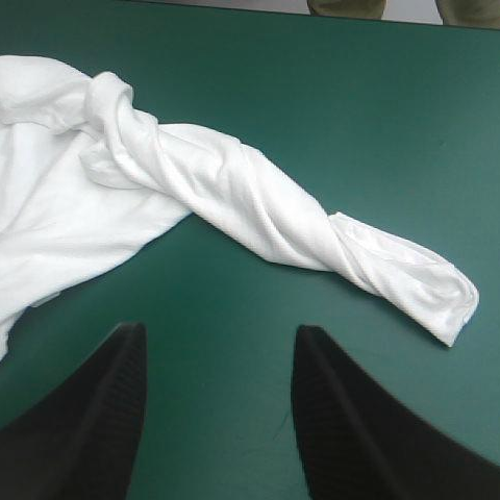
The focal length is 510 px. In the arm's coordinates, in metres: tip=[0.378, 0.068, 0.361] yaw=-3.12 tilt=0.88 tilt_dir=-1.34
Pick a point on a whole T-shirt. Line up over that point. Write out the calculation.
Whole T-shirt: at (39, 208)
Going straight down, the gripper lands at: (304, 457)
Offset right in the image ≈ -0.238 m
Offset up in the image ≈ 0.217 m
Image right, in the arm's axes = (cos(yaw), sin(yaw)) = (cos(-3.12), sin(-3.12)) = (-1.000, -0.022)
Image up, in the arm's axes = (-sin(yaw), cos(yaw)) = (0.022, -1.000)
Move = offset right * image right + offset up * image up = -0.238 * (-1.000, -0.022) + 0.217 * (0.022, -1.000) = (0.243, -0.212) m
Target = tip + move = (0.378, 0.068) + (0.243, -0.212) = (0.621, -0.144) m
Length of the move = sqrt(0.243^2 + (-0.212)^2) = 0.322 m
Lined up before the move (within 0.02 m)? 0.322 >= 0.02, so no
